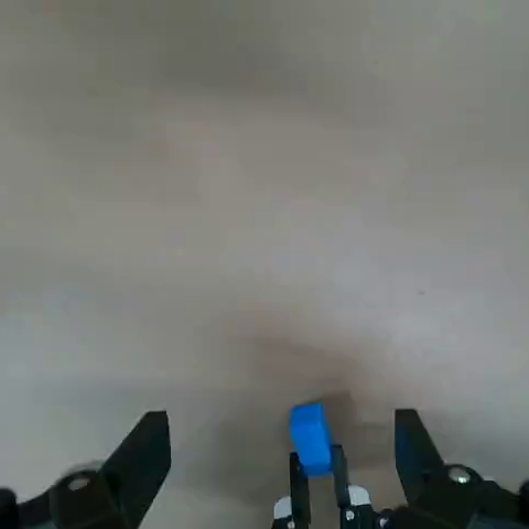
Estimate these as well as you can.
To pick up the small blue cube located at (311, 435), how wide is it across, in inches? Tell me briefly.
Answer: Somewhere near 0.9 in.
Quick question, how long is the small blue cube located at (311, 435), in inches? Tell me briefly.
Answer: 1.6 in.
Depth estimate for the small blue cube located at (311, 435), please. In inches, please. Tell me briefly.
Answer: Around 9.7 in.
